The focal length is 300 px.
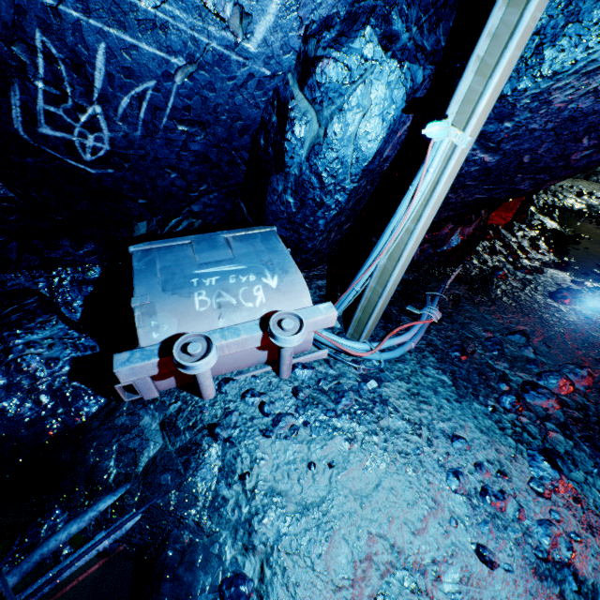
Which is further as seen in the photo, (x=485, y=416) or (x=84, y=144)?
(x=485, y=416)

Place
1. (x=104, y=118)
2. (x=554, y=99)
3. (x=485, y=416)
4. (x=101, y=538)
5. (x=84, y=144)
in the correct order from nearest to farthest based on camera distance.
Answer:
(x=101, y=538)
(x=554, y=99)
(x=104, y=118)
(x=84, y=144)
(x=485, y=416)

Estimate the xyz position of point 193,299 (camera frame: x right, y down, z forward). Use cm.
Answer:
(-80, 0, 227)

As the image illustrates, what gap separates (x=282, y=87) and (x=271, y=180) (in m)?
0.70

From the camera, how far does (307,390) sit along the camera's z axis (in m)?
2.53

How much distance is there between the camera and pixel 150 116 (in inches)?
84.8

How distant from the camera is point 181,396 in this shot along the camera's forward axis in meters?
2.35

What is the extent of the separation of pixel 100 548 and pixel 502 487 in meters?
2.58

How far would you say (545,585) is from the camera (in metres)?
1.74

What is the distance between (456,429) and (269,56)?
306 centimetres

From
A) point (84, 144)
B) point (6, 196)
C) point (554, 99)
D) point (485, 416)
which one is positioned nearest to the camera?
point (554, 99)

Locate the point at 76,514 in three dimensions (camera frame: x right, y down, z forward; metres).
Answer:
(-1.32, 1.27, 1.78)

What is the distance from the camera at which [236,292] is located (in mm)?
2359

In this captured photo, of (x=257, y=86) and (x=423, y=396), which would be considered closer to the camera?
(x=257, y=86)

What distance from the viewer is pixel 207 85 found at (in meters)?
2.03

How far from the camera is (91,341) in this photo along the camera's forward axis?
8.00ft

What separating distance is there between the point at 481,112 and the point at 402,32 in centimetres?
74

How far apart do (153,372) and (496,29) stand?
2821 millimetres

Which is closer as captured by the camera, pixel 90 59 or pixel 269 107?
pixel 90 59

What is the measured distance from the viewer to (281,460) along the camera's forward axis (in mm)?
2084

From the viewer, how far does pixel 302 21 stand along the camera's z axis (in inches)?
71.3

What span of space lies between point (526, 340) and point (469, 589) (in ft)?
8.91

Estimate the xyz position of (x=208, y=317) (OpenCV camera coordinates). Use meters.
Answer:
(-0.68, 0.13, 2.23)
